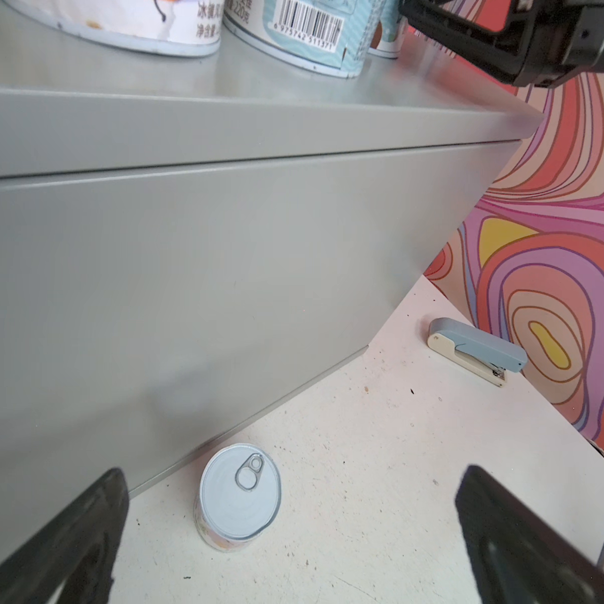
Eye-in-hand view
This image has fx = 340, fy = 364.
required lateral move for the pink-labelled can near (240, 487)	Left
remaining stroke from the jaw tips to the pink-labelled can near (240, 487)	14.0 cm
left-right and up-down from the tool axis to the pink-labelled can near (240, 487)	4.4 cm left, 19.3 cm down
